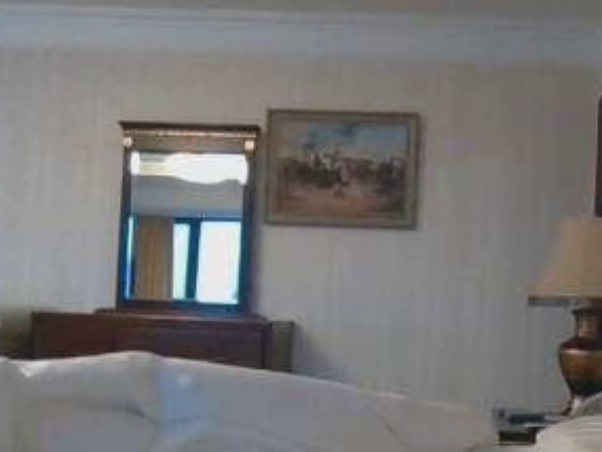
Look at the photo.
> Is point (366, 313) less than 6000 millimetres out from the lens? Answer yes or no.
yes
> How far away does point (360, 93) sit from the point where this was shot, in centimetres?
429.5 centimetres
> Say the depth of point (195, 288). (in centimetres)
432.6 centimetres
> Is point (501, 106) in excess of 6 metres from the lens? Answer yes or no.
no
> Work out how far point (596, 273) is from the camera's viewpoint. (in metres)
2.667 metres
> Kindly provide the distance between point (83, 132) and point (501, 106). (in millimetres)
2145 millimetres
